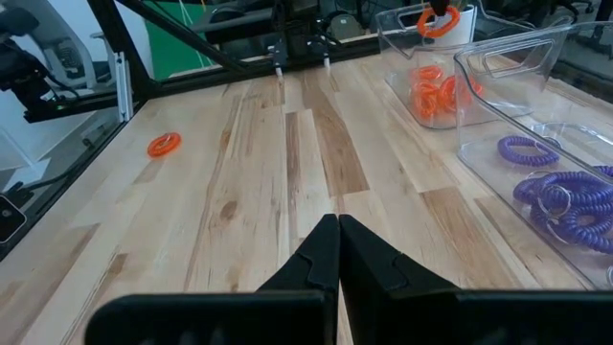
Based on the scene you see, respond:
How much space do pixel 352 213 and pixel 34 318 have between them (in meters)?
0.298

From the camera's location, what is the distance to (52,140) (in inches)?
102.55

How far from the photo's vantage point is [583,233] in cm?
22.4

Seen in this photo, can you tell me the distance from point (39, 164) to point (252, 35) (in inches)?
92.42

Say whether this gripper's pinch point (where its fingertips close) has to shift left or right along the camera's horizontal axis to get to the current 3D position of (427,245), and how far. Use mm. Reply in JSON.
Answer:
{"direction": "right", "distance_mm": 88}

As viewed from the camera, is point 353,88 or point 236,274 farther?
point 353,88

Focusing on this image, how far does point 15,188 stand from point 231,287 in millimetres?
334

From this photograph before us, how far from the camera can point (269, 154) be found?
0.430 m

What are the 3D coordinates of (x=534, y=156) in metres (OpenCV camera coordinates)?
(0.216, -0.017, 0.297)

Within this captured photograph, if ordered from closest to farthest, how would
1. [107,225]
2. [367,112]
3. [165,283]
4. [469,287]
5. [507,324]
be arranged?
[507,324], [469,287], [165,283], [107,225], [367,112]

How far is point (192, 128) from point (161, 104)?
21.0cm

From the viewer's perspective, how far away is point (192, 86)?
73.4cm

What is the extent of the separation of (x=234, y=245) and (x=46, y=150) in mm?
3092

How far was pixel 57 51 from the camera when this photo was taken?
7.912 ft

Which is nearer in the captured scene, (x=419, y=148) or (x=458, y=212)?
(x=458, y=212)

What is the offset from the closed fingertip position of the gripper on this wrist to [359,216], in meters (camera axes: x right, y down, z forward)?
(0.037, 0.022, 0.193)

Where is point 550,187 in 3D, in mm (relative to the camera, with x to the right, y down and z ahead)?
(190, 11, 245)

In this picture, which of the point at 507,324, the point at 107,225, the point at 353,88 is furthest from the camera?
the point at 353,88

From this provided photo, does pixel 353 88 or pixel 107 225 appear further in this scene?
pixel 353 88

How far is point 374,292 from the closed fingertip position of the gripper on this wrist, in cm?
4.5

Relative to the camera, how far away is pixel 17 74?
2.039 feet

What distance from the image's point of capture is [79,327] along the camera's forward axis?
253mm

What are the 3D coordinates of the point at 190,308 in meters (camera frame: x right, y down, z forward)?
(-0.014, 0.015, 0.035)

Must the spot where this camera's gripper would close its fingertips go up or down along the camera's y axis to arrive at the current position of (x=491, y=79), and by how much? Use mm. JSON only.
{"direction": "up", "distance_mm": 127}

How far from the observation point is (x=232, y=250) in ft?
0.967

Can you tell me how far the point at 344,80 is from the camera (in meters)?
0.615

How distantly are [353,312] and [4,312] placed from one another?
1.181 ft
